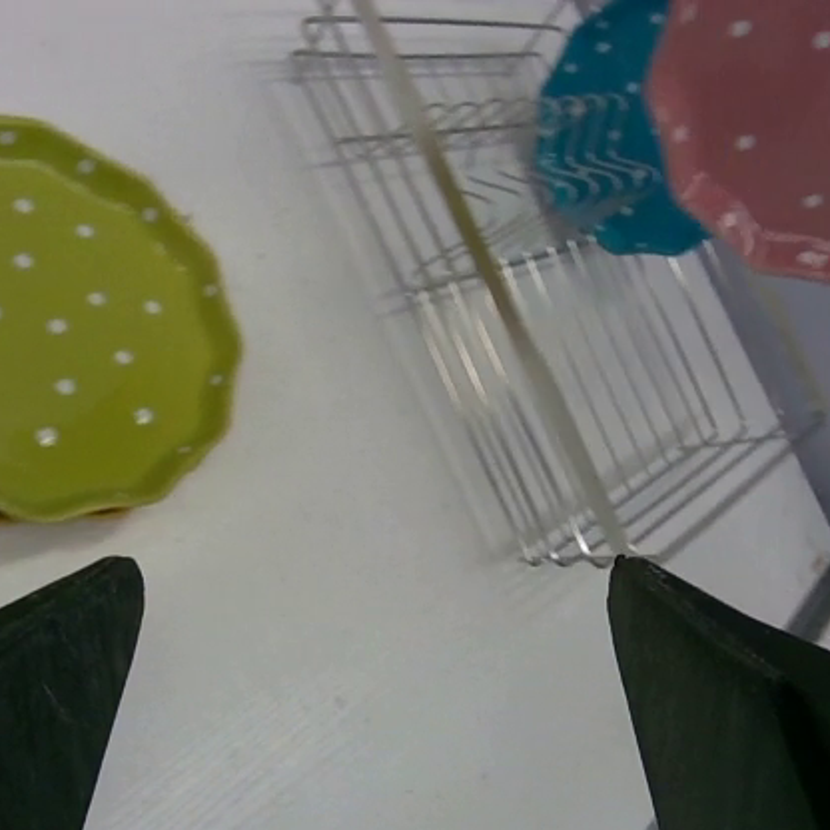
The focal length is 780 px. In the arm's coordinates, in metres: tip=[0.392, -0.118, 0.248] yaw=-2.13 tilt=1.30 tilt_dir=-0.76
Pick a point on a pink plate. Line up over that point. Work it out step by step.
Pink plate: pixel (821, 140)
Going straight down, the gripper lands at: (65, 688)
Offset right in the image ≈ 0.212 m
Offset up in the image ≈ 0.212 m
Image right, in the arm's axes = (cos(yaw), sin(yaw)) = (cos(-2.13), sin(-2.13)) = (-0.531, -0.848)
Image up, in the arm's axes = (-sin(yaw), cos(yaw)) = (0.848, -0.531)
Move = offset right × image right + offset up × image up = 0.212 × (-0.531, -0.848) + 0.212 × (0.848, -0.531) = (0.067, -0.292) m
New position = tip + move = (0.392, -0.118) + (0.067, -0.292) = (0.459, -0.410) m
Distance to move = √(0.067² + (-0.292)²) = 0.300 m
Lined up already (within 0.02 m)? 0.300 ≥ 0.02, so no
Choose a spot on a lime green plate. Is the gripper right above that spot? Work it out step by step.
Lime green plate: pixel (4, 318)
Going straight down, the gripper lands at: (65, 688)
Offset right in the image ≈ -0.053 m
Offset up in the image ≈ 0.151 m
Image right, in the arm's axes = (cos(yaw), sin(yaw)) = (cos(-2.13), sin(-2.13)) = (-0.531, -0.848)
Image up, in the arm's axes = (-sin(yaw), cos(yaw)) = (0.848, -0.531)
Move = offset right × image right + offset up × image up = -0.053 × (-0.531, -0.848) + 0.151 × (0.848, -0.531) = (0.156, -0.035) m
New position = tip + move = (0.392, -0.118) + (0.156, -0.035) = (0.548, -0.153) m
Distance to move = √(0.156² + (-0.035)²) = 0.160 m
Lined up (within 0.02 m)? 0.160 ≥ 0.02, so no
